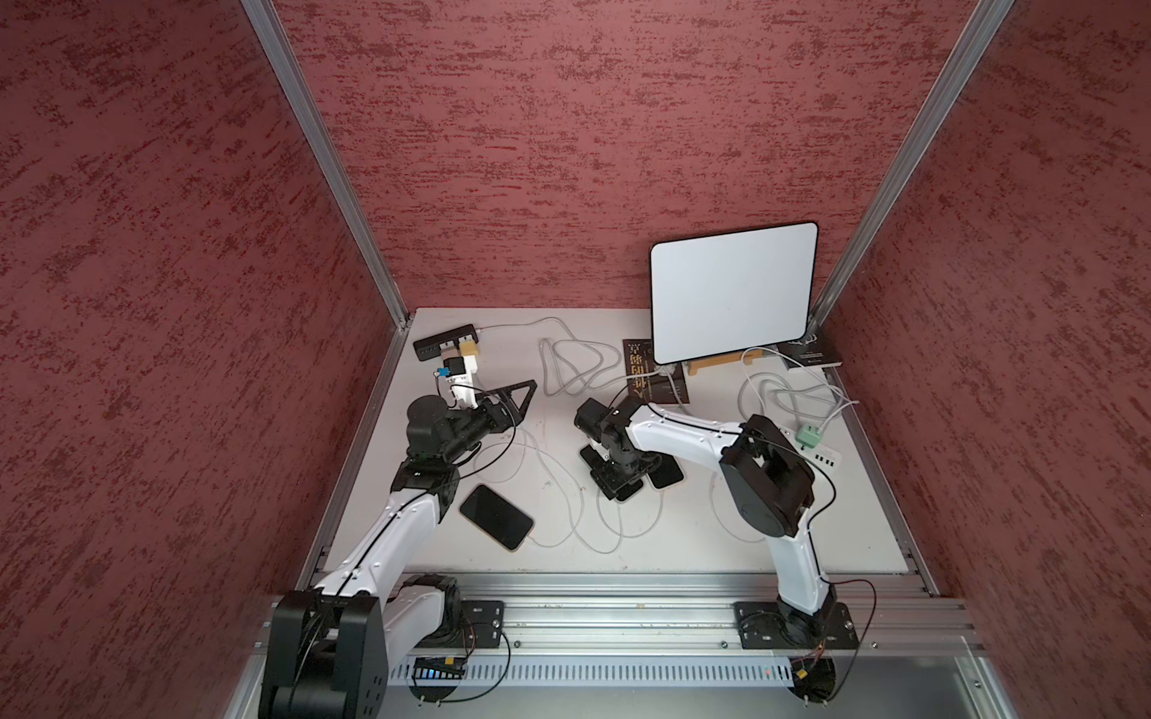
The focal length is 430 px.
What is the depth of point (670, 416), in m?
0.64
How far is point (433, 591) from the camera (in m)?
0.63
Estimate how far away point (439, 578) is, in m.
0.68
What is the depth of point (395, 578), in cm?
50.9
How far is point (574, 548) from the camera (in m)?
0.84
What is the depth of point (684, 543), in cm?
84.6
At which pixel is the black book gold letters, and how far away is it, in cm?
(665, 386), 106.9 cm
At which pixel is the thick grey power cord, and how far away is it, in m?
(547, 381), 1.094 m
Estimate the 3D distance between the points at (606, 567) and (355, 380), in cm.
72.1
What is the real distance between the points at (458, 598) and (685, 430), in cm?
45.1
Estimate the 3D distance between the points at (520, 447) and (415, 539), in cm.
43.8
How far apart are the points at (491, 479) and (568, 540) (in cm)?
20.6
